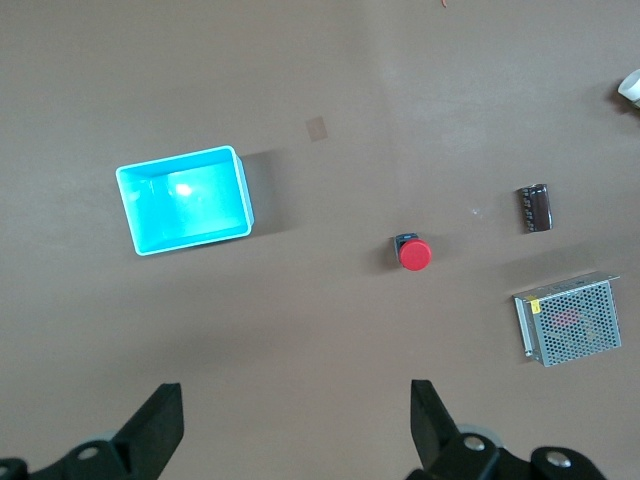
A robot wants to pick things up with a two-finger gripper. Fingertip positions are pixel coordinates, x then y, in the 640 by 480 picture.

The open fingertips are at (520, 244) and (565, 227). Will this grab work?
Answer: No

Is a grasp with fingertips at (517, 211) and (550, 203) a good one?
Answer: Yes

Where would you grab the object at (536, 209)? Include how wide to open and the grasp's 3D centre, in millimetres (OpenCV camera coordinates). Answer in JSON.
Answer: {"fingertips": [[515, 214], [552, 200]], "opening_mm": 54, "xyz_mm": [290, -51, 530]}

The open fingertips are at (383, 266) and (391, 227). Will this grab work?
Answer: No

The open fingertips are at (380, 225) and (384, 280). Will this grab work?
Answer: No

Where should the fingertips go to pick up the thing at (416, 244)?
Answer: [[396, 269], [424, 232]]

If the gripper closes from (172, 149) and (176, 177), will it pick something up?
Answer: Yes

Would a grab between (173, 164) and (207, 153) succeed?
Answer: No

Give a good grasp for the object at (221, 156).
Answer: [[182, 149], [187, 171]]

